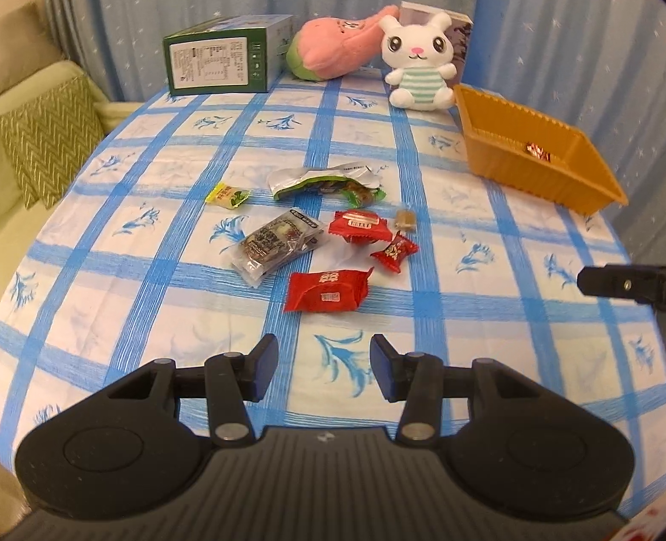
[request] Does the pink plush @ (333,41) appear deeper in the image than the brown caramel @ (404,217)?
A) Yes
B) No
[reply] A
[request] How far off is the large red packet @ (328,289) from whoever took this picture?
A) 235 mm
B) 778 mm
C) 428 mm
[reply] A
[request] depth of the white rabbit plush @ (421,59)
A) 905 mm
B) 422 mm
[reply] B
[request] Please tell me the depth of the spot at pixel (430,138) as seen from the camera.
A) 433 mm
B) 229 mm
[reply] A
